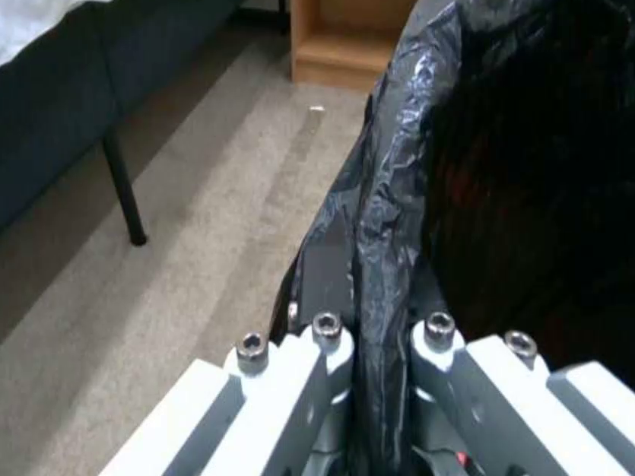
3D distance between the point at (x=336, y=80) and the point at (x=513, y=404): 113.6 cm
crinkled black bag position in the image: (x=386, y=216)
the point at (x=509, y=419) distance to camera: 6.7 cm
